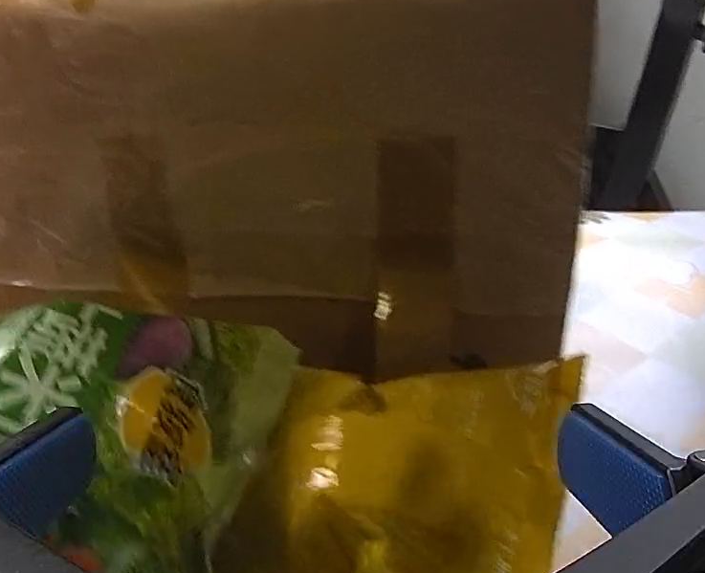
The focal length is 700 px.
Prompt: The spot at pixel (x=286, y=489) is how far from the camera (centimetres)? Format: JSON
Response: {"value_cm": 20.4}

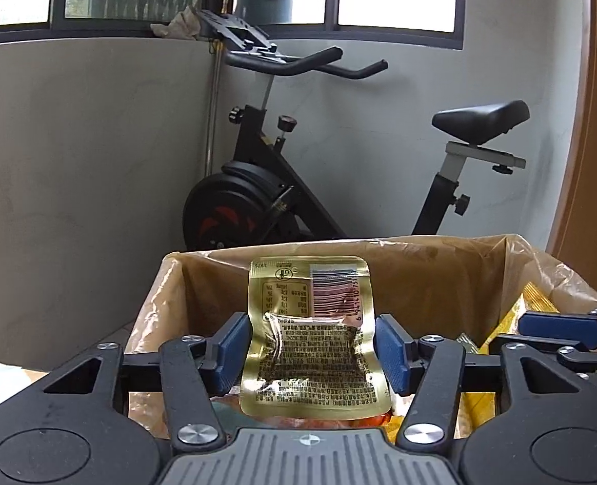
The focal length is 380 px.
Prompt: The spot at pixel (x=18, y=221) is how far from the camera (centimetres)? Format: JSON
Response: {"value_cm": 85.8}

